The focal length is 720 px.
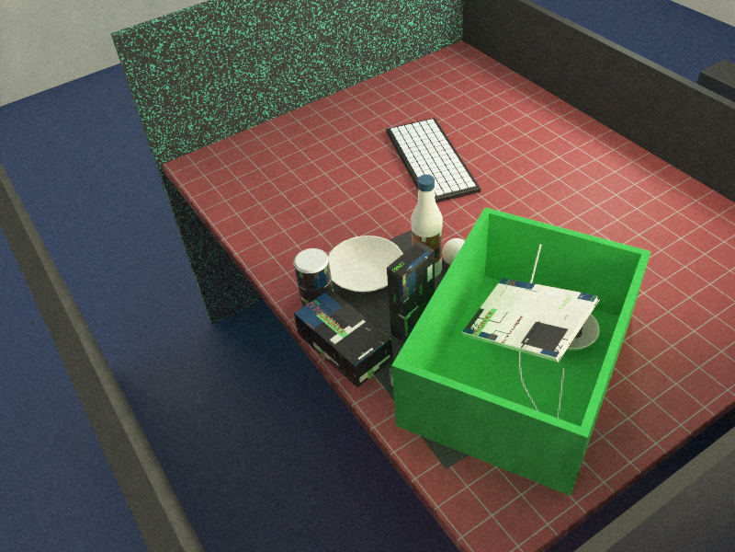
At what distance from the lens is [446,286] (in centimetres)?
120.9

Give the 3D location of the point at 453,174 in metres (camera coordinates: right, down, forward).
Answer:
(0.198, -0.234, 1.660)

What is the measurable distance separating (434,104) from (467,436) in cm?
103.1

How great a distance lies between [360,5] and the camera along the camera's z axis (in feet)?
6.051

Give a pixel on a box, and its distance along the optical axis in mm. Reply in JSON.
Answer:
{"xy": [410, 288], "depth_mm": 1254}

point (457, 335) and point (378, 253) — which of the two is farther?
point (378, 253)

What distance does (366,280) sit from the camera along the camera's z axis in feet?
4.788

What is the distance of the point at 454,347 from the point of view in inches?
52.26

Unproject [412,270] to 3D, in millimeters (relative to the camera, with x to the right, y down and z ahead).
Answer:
(78, -10, 1230)

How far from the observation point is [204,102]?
1.753 m

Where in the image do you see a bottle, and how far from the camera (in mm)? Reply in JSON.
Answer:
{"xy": [427, 220], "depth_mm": 1349}

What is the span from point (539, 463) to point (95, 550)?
3.900 ft

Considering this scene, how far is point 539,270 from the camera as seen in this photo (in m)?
1.367

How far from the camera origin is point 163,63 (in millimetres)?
1637

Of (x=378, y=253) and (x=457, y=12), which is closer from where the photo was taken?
(x=378, y=253)

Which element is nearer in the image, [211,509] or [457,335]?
[457,335]

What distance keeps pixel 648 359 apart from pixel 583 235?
249mm

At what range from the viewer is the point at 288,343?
2149 millimetres

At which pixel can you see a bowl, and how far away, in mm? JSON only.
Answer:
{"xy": [363, 263], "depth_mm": 1493}

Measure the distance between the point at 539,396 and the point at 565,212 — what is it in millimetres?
491
